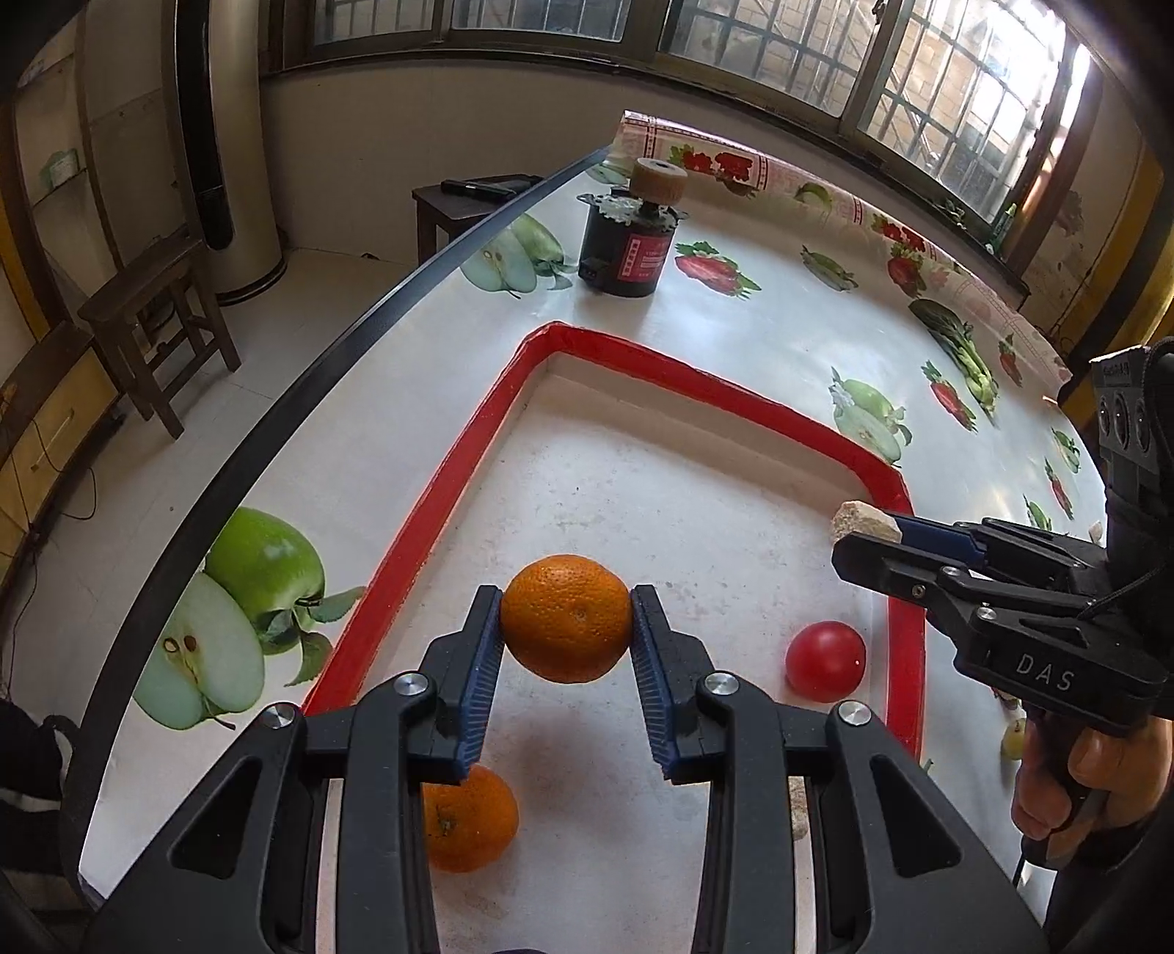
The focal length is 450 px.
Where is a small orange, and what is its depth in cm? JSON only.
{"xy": [564, 610], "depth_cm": 10.5}
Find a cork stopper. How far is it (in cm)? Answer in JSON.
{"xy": [658, 180], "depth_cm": 22.0}
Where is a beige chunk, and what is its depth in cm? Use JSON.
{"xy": [853, 518], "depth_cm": 15.0}
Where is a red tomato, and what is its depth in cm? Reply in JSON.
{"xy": [825, 654], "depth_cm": 13.4}
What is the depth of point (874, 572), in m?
0.135
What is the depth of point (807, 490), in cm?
21.0
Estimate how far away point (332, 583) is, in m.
0.146
